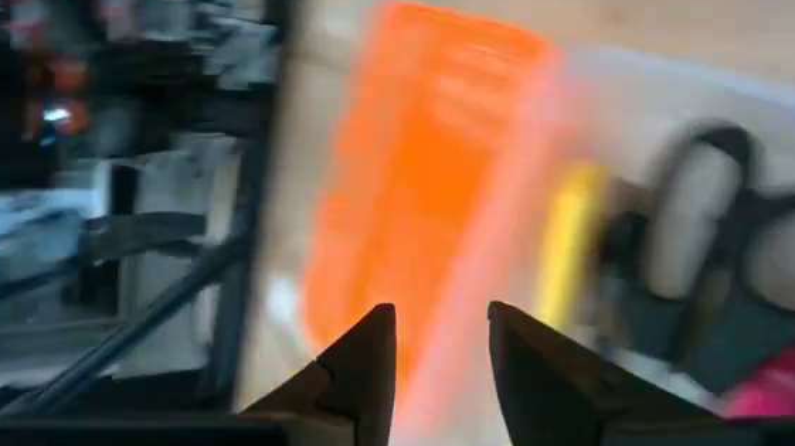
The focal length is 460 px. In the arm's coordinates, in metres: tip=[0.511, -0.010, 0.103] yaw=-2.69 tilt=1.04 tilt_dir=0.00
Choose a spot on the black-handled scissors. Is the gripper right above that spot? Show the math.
Black-handled scissors: pixel (736, 254)
Where the gripper would land: (638, 299)
Gap right in the image: about 0.031 m
Gap up in the image: about 0.016 m
Image right, in the arm's axes = (cos(yaw), sin(yaw)) = (cos(-2.69), sin(-2.69)) = (-0.900, -0.436)
Image up, in the arm's axes = (-sin(yaw), cos(yaw)) = (0.436, -0.900)
Move = gap right * image right + gap up * image up = 0.031 * (-0.900, -0.436) + 0.016 * (0.436, -0.900) = (-0.021, -0.028) m
Target = tip + move = (0.511, -0.010) + (-0.021, -0.028) = (0.490, -0.038) m
Distance to move = sqrt((-0.021)^2 + (-0.028)^2) = 0.035 m
Lined up (within 0.02 m)? 0.035 >= 0.02, so no
